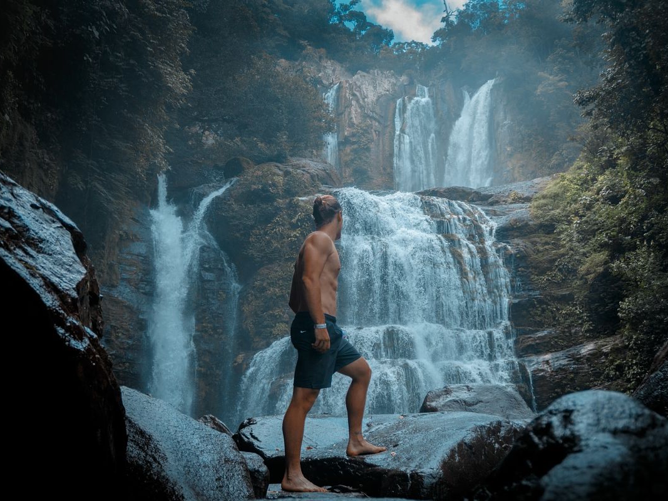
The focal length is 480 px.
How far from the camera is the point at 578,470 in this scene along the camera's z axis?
1.24m

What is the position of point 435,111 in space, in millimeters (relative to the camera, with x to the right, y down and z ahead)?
(6473, -8895, 31036)

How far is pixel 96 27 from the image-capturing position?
11.0 meters

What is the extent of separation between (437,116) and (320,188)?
14.5 m

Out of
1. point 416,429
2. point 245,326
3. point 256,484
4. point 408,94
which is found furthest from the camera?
point 408,94

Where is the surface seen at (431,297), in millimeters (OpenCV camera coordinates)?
(2835, 1382, 14208)

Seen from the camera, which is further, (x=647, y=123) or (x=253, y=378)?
(x=253, y=378)

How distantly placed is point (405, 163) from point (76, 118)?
2068 centimetres

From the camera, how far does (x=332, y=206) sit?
12.0 ft

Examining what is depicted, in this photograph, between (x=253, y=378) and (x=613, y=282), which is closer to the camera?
(x=613, y=282)

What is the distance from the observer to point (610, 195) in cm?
1242

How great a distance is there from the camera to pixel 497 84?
27648 millimetres

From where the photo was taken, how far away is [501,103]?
2701 cm

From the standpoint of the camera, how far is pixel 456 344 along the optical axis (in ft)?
41.4

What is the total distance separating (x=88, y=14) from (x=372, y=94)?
2321 centimetres

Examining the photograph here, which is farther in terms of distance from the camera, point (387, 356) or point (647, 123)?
point (387, 356)

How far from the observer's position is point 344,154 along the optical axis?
29791 mm

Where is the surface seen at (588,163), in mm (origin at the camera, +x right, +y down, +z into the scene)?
(7538, -2584, 14438)

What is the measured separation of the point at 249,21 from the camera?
2096 cm

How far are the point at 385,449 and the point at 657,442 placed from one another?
2.60 m

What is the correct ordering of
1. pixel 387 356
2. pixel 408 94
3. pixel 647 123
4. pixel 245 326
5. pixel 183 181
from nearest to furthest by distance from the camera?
pixel 647 123, pixel 387 356, pixel 245 326, pixel 183 181, pixel 408 94

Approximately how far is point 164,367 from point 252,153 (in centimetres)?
1049

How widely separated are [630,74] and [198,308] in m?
13.6
